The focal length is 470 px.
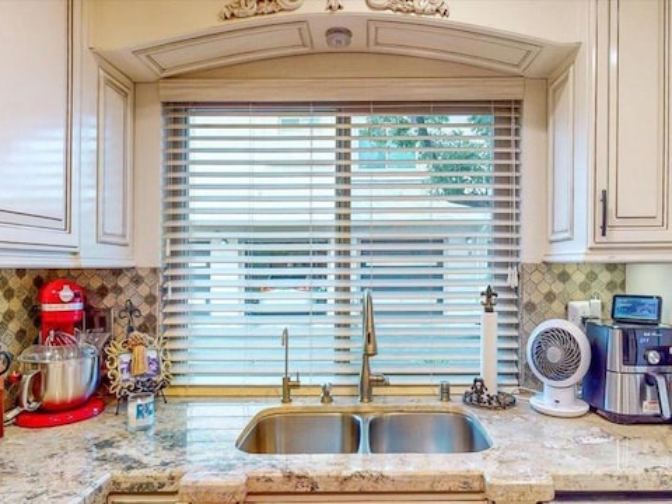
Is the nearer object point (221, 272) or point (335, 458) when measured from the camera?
point (335, 458)

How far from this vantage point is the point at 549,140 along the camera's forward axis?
178cm

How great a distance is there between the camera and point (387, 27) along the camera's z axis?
5.24 feet

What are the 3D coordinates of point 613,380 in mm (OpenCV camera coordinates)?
(890, 410, 1490)

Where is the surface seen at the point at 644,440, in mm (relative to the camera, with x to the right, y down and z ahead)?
(906, 553, 1366)

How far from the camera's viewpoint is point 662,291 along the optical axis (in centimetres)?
161

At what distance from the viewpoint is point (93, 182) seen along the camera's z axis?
1.54m

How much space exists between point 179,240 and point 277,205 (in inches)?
16.6

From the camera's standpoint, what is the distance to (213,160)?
1.89 meters

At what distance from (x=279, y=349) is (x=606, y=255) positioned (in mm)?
1221

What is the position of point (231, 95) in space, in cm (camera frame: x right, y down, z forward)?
(-41, -62, 185)

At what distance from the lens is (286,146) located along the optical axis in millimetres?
1891

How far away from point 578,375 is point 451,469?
644 mm

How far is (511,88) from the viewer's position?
5.99ft

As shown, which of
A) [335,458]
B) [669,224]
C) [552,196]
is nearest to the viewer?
[335,458]

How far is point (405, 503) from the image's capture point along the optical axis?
117 centimetres

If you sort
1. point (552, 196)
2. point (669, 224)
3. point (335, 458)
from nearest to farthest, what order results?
point (335, 458)
point (669, 224)
point (552, 196)

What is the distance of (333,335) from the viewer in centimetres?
186

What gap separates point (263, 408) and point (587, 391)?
113 cm

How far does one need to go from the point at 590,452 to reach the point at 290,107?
156 cm

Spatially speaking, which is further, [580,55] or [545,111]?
[545,111]

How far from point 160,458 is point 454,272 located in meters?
1.21
